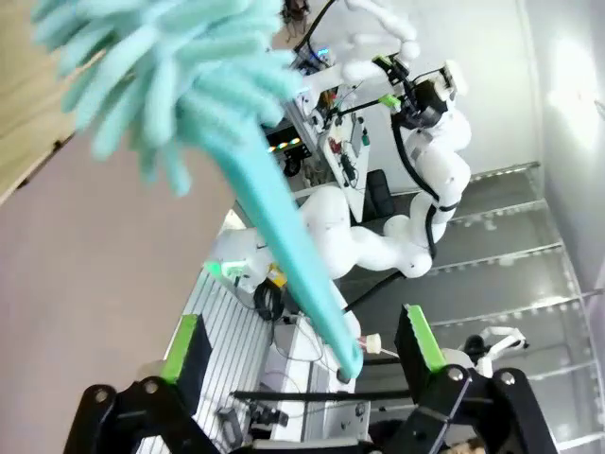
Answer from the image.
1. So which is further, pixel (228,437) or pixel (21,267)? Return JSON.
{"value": "pixel (228,437)"}
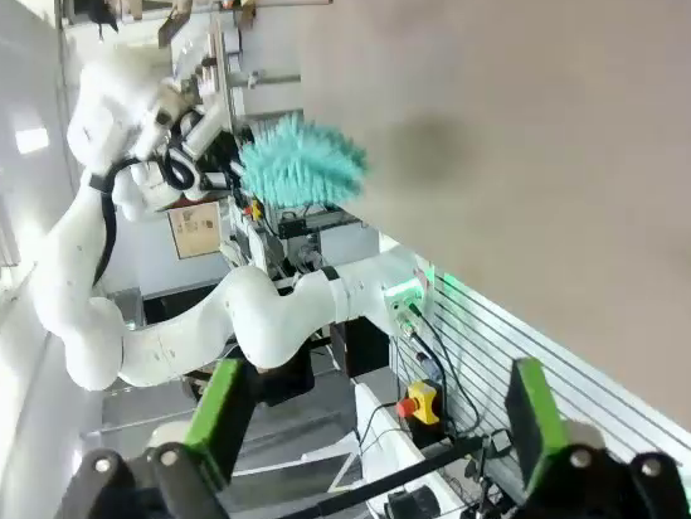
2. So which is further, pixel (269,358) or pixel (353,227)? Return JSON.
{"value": "pixel (353,227)"}
